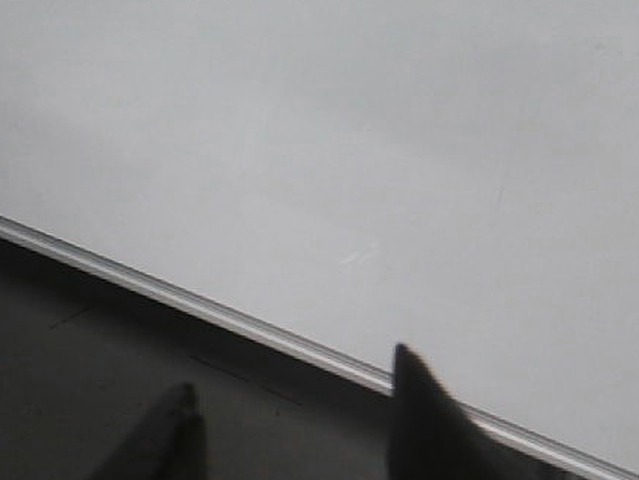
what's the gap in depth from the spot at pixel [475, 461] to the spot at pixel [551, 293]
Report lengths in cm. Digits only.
36.3
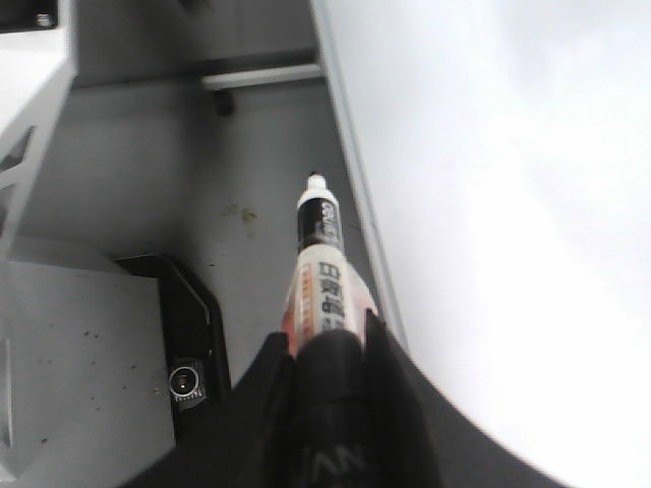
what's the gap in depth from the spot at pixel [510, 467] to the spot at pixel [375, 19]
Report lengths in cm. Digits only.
40.7
